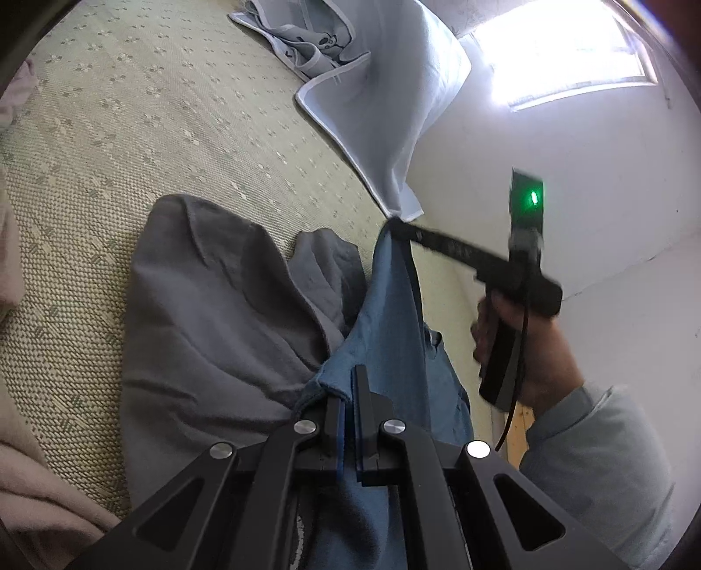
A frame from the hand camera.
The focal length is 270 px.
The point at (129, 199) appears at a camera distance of 104 mm.
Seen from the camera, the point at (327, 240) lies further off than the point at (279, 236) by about 36 mm.
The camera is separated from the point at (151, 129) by 119 mm.
